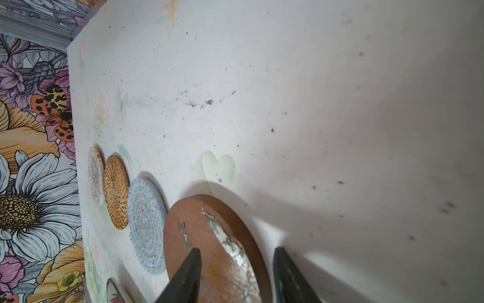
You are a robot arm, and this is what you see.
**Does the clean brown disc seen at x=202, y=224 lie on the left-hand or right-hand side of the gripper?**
Left

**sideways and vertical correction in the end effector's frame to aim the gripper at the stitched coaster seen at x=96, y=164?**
10.3 in left and 2.5 in down

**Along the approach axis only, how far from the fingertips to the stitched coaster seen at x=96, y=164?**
8.8 in

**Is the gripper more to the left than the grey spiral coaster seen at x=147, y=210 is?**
No

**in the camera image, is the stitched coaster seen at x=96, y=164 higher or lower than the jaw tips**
Higher

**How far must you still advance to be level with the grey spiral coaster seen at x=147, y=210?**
3.4 in

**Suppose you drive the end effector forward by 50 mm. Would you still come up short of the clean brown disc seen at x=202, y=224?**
No

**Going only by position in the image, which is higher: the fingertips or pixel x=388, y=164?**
Pixel x=388, y=164

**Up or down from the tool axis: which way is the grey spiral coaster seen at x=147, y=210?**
Down

